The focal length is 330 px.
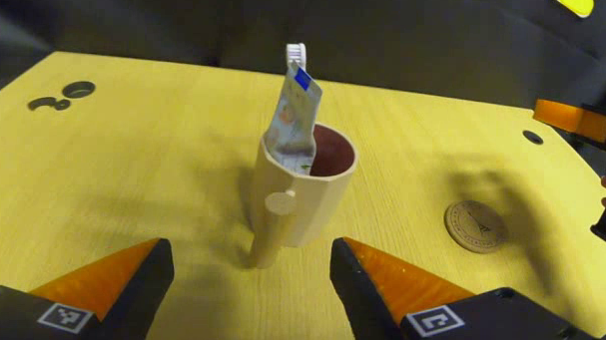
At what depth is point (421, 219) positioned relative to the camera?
33.1 centimetres

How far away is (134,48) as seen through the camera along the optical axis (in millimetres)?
441

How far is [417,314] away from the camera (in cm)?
8.7

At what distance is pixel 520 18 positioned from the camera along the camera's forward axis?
0.413m

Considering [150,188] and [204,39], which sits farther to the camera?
[204,39]

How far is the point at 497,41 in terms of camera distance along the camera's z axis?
0.459 m

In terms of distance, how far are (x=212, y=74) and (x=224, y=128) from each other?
159 mm

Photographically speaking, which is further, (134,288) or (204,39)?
(204,39)

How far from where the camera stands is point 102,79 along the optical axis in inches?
15.88

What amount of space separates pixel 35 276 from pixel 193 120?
283mm

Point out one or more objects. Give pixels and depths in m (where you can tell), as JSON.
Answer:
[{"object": "beige cup", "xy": [300, 198]}, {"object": "toothpaste tube", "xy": [294, 125], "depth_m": 0.206}, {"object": "yellow wooden table", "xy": [97, 176], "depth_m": 0.275}, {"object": "round brown coaster", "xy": [476, 225], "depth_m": 0.331}, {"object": "white toothbrush", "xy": [296, 54]}]

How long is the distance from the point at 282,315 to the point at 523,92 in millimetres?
693

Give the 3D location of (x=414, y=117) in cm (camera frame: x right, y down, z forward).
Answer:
(18.7, -9.1, 50.1)

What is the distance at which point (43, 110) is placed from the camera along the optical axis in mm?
318

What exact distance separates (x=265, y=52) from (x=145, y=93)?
203 millimetres

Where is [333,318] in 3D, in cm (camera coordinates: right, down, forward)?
(2.9, 13.6, 23.1)

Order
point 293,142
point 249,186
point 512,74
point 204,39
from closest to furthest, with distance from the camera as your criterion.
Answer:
point 293,142
point 249,186
point 204,39
point 512,74

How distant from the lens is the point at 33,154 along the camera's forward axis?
0.264 metres
